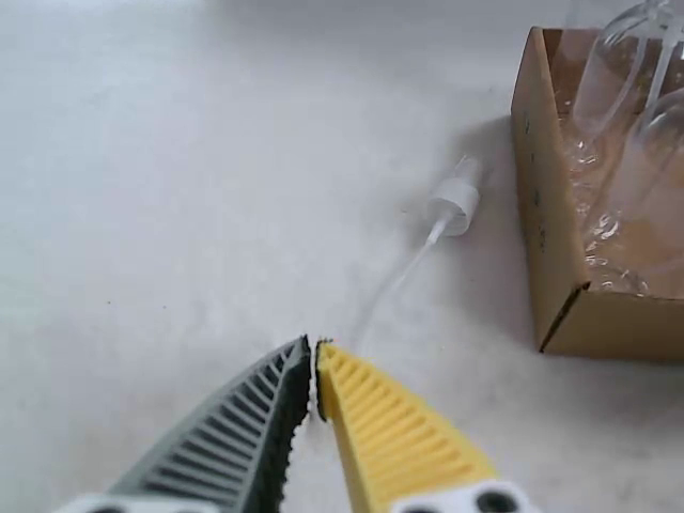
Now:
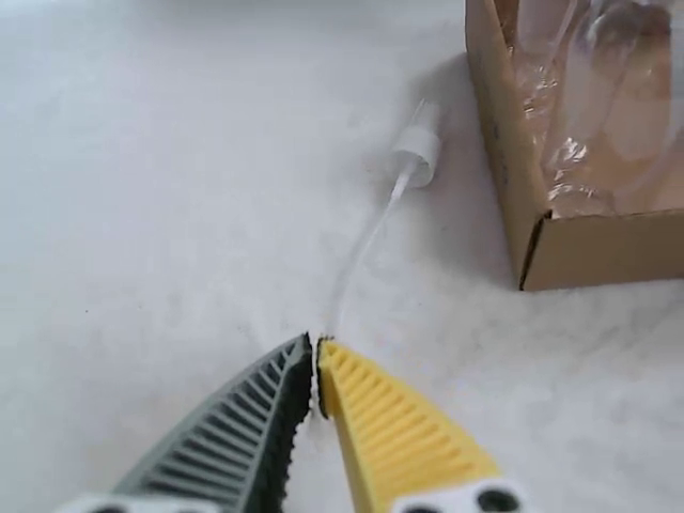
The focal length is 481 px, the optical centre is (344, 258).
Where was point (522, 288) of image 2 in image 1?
[542, 350]
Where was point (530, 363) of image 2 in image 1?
[543, 426]
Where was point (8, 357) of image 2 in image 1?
[22, 335]
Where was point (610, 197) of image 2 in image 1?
[636, 278]
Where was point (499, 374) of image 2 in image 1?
[511, 432]
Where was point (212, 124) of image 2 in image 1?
[258, 142]
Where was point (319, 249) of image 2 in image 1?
[347, 279]
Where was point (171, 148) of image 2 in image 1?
[215, 158]
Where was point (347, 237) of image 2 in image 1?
[376, 273]
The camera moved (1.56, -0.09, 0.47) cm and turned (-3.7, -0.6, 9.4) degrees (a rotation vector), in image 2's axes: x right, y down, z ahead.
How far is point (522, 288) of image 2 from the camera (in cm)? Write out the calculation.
In image 1: (542, 350)
Lens distortion: small
Corrected for the turn = (542, 350) rotated by (3.7, 0.6, -9.4) degrees = (556, 285)
Parallax in x = 556 − 522 = 34 px
Pixels from centre = 556 − 344 = 212 px
Depth = (focal length × move right − pixels from centre × move ahead) ÷ parallax = (481 × 1.56 − 212 × 0.47) ÷ 34 = (750.36 − 99.64) ÷ 34 = 650.72 ÷ 34 = 19.1 cm
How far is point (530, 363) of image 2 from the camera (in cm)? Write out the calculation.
In image 1: (543, 426)
Lens distortion: small
Corrected for the turn = (543, 426) rotated by (3.7, 0.6, -9.4) degrees = (567, 358)
Parallax in x = 567 − 530 = 37 px
Pixels from centre = 567 − 344 = 223 px
Depth = (focal length × move right − pixels from centre × move ahead) ÷ parallax = (481 × 1.56 − 223 × 0.47) ÷ 37 = (750.36 − 104.81) ÷ 37 = 645.55 ÷ 37 = 17.4 cm
